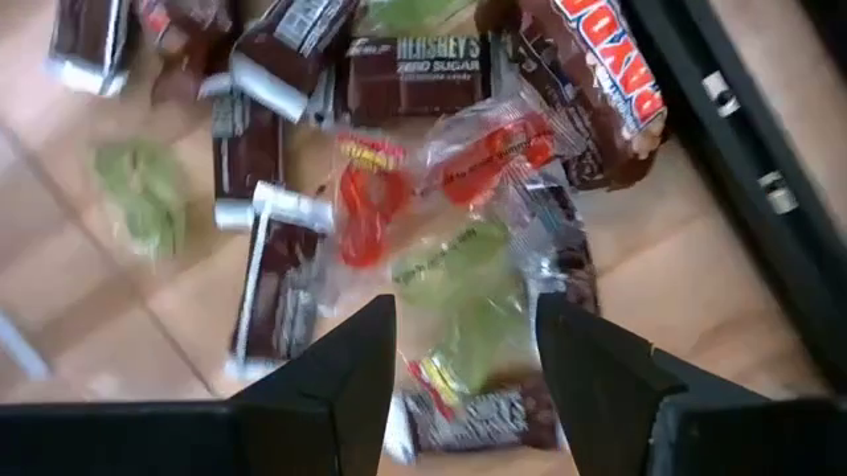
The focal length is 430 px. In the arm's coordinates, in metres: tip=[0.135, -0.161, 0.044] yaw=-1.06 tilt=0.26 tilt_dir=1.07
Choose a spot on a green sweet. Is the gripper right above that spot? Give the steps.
Green sweet: pixel (457, 266)
Where the gripper would land: (480, 266)
Offset right in the image ≈ -0.008 m
Offset up in the image ≈ 0.000 m
Image right, in the arm's axes = (cos(yaw), sin(yaw)) = (cos(-1.06), sin(-1.06)) = (0.489, -0.872)
Image up, in the arm's axes = (-sin(yaw), cos(yaw)) = (0.872, 0.489)
Move = offset right × image right + offset up × image up = -0.008 × (0.489, -0.872) + 0.000 × (0.872, 0.489) = (-0.004, 0.007) m
Target = tip + move = (0.135, -0.161) + (-0.004, 0.007) = (0.131, -0.154) m
Length of the move = √((-0.004)² + 0.007²) = 0.008 m
Lined up (within 0.02 m)? 0.008 < 0.02, so yes
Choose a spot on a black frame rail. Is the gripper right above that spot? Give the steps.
Black frame rail: pixel (741, 147)
Where the gripper would land: (480, 266)
Offset right in the image ≈ 0.085 m
Offset up in the image ≈ 0.044 m
Image right, in the arm's axes = (cos(yaw), sin(yaw)) = (cos(-1.06), sin(-1.06)) = (0.489, -0.872)
Image up, in the arm's axes = (-sin(yaw), cos(yaw)) = (0.872, 0.489)
Move = offset right × image right + offset up × image up = 0.085 × (0.489, -0.872) + 0.044 × (0.872, 0.489) = (0.080, -0.053) m
Target = tip + move = (0.135, -0.161) + (0.080, -0.053) = (0.215, -0.214) m
Length of the move = √(0.080² + (-0.053)²) = 0.096 m
Lined up (within 0.02 m)? 0.096 ≥ 0.02, so no
